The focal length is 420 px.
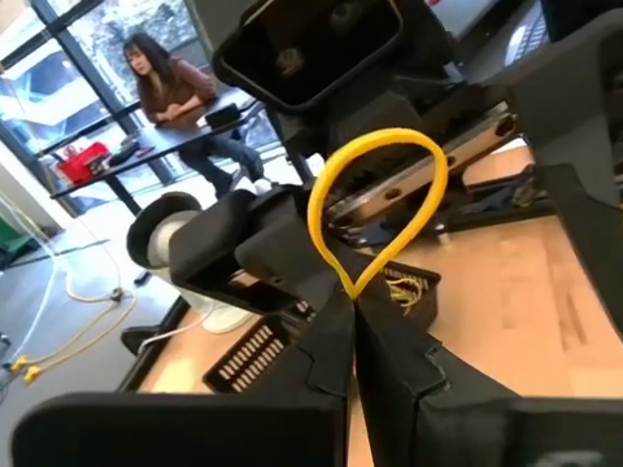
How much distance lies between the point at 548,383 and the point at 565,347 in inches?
1.56

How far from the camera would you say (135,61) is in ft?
8.479

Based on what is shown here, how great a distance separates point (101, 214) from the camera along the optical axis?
4405 mm

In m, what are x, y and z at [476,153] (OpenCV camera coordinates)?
(0.056, -0.027, 0.141)

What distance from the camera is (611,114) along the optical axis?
117 mm

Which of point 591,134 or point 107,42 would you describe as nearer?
point 591,134

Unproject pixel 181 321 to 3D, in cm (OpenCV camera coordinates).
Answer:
(-20.9, 14.0, 67.0)

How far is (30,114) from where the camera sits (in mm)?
4080

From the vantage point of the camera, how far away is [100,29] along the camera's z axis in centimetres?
350.1

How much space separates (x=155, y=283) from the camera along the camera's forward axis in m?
2.855

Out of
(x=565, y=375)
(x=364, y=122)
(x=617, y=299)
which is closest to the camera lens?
(x=617, y=299)

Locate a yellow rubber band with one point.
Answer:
(373, 195)

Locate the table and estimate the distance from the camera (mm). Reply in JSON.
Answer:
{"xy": [162, 139], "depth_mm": 2363}

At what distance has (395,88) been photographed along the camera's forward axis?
133 mm

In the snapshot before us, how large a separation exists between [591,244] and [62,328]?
3434mm

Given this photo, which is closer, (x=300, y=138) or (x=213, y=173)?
(x=300, y=138)

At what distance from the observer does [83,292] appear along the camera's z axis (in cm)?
327.9

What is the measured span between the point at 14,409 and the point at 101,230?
2065 millimetres

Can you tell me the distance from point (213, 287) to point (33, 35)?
454.0cm
